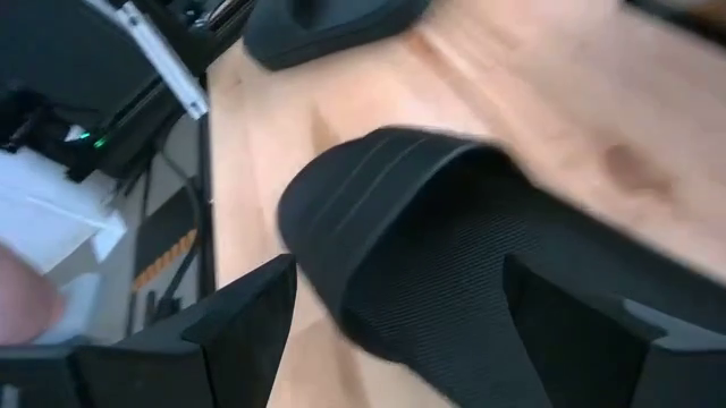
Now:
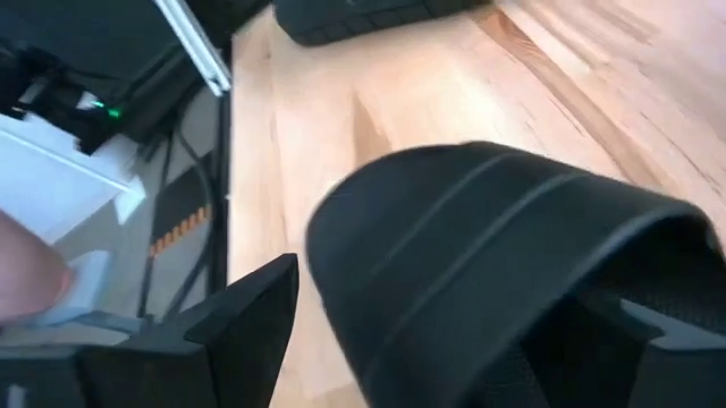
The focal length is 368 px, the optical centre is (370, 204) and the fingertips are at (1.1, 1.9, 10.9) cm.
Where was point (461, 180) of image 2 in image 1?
[369, 152]
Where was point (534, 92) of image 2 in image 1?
[443, 92]
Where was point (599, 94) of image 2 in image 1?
[488, 89]
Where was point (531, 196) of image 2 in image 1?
[404, 153]
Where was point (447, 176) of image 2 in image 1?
[363, 151]
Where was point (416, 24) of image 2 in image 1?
[357, 48]
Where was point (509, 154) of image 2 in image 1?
[399, 133]
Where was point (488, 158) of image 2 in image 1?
[385, 136]
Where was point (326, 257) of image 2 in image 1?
[290, 224]
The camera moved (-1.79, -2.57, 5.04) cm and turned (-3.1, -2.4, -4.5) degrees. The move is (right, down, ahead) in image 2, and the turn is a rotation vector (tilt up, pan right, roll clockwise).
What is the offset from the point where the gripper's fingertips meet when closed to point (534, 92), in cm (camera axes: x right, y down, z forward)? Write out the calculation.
Same point in image 1: (443, 92)
Lens distortion: small
Without the rotation = (443, 92) rotated by (3.1, 2.4, 4.5) degrees = (470, 76)
Shift in x = 470 - 534 = -64 px
Pixels from centre = 470 - 370 = 100 px
Depth = (focal length * move right - pixels from centre * move ahead) / shift = (368 * (-1.79) - 100 * 5.04) / (-64) = (-658.72 - 504) / (-64) = -1162.72 / (-64) = 18.2 cm
Right of the camera ≈ 8.2 cm
Down from the camera ≈ -5.6 cm
From the fingertips = (right, down, depth) - fingertips = (8.2, -5.6, 18.2) - (1.1, 1.9, 10.9) = (7.1, -7.5, 7.3) cm
If I closed now, would that point be between the fingertips? no
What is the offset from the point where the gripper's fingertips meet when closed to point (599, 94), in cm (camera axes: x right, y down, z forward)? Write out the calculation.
Same point in image 1: (488, 89)
Lens distortion: small
Without the rotation = (488, 89) rotated by (3.1, 2.4, 4.5) degrees = (517, 75)
Shift in x = 517 - 599 = -82 px
Pixels from centre = 517 - 370 = 147 px
Depth = (focal length * move right - pixels from centre * move ahead) / shift = (368 * (-1.79) - 147 * 5.04) / (-82) = (-658.72 - 740.88) / (-82) = -1399.6 / (-82) = 17.1 cm
Right of the camera ≈ 10.8 cm
Down from the camera ≈ -5.2 cm
From the fingertips = (right, down, depth) - fingertips = (10.8, -5.2, 17.1) - (1.1, 1.9, 10.9) = (9.7, -7.1, 6.2) cm
If I closed now, would that point be between the fingertips? no
